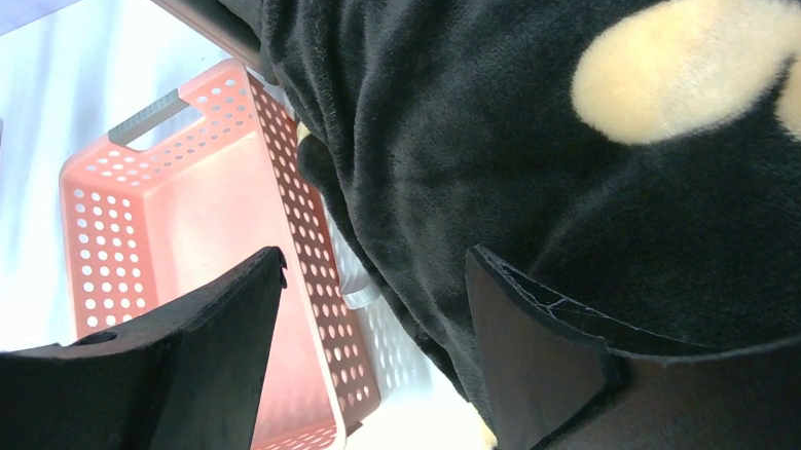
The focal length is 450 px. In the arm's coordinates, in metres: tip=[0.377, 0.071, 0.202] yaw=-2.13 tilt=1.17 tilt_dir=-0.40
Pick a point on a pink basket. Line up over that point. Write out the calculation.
Pink basket: pixel (177, 208)
Going straight down, the gripper lands at: (421, 273)
Error right in the picture ≈ -0.284 m
Error up in the picture ≈ 0.086 m
Picture right, in the arm's axes = (cos(yaw), sin(yaw)) = (cos(-2.13), sin(-2.13)) = (-0.531, -0.848)
Picture up, in the arm's axes = (-sin(yaw), cos(yaw)) = (0.848, -0.531)
Move = error right * picture right + error up * picture up = -0.284 * (-0.531, -0.848) + 0.086 * (0.848, -0.531) = (0.224, 0.195) m
New position = tip + move = (0.377, 0.071) + (0.224, 0.195) = (0.601, 0.266) m
Distance to move = sqrt(0.224^2 + 0.195^2) = 0.297 m
Lined up already (within 0.02 m)? 0.297 >= 0.02, so no
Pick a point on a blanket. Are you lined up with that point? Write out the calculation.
Blanket: pixel (552, 105)
Going straight down, the gripper lands at: (421, 273)
Error right in the picture ≈ 0.061 m
Error up in the picture ≈ 0.042 m
Picture right, in the arm's axes = (cos(yaw), sin(yaw)) = (cos(-2.13), sin(-2.13)) = (-0.531, -0.848)
Picture up, in the arm's axes = (-sin(yaw), cos(yaw)) = (0.848, -0.531)
Move = error right * picture right + error up * picture up = 0.061 * (-0.531, -0.848) + 0.042 * (0.848, -0.531) = (0.003, -0.074) m
New position = tip + move = (0.377, 0.071) + (0.003, -0.074) = (0.380, -0.003) m
Distance to move = sqrt(0.003^2 + (-0.074)^2) = 0.074 m
Lined up (within 0.02 m)? 0.074 >= 0.02, so no
